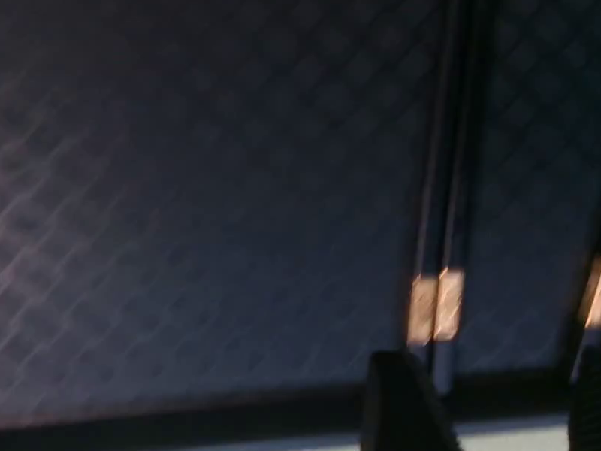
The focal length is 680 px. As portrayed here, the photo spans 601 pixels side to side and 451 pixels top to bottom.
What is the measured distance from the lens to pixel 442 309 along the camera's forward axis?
8.52 inches

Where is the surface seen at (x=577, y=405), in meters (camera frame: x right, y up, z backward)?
(0.045, -0.030, -0.116)

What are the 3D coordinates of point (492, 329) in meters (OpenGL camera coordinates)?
(0.060, -0.033, -0.220)

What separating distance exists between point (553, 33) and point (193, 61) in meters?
0.102

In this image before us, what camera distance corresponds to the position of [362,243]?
207 millimetres

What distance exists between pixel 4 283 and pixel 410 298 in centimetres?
12.4

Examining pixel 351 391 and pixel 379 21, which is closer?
pixel 379 21

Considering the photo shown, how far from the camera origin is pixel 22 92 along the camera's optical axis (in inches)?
7.24

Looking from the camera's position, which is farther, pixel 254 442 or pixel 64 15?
pixel 254 442

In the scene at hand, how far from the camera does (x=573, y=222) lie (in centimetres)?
21.5

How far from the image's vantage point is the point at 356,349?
8.52 inches

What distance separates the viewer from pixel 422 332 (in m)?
0.218

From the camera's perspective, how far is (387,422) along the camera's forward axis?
0.097m

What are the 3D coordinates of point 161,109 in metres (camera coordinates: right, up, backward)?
(-0.039, 0.033, -0.190)

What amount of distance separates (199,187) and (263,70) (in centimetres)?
3.8

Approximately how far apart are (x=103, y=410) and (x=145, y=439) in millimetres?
17

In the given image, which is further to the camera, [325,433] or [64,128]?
[325,433]

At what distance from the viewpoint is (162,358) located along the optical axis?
209 mm

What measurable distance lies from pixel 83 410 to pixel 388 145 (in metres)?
0.126

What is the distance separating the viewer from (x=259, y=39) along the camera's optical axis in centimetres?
19.0

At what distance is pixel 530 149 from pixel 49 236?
0.144m
